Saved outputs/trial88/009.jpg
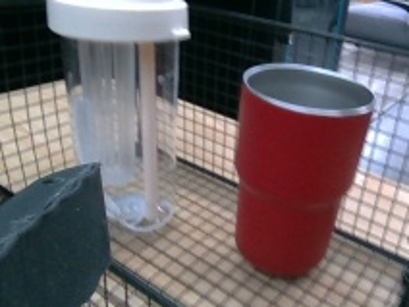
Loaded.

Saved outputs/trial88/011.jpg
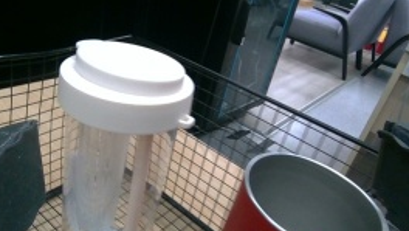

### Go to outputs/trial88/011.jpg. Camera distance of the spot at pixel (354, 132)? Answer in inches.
About 85.0 inches from the camera.

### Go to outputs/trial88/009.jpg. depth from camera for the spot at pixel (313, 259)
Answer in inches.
About 11.2 inches.

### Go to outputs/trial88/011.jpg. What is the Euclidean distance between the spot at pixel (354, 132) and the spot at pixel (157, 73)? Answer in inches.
That's roughly 86.0 inches.

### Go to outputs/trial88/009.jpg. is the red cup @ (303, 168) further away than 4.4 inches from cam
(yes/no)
yes

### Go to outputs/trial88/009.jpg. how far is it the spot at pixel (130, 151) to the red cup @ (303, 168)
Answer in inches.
Roughly 4.7 inches.

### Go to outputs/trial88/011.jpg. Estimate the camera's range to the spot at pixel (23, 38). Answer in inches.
I'd say 45.5 inches.

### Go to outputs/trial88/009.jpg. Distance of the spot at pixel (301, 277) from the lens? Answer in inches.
Looks like 12.0 inches.

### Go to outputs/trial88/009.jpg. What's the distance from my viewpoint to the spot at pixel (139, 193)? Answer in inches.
That's 12.2 inches.

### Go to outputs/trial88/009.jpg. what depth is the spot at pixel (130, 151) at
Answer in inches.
Somewhere near 11.6 inches.

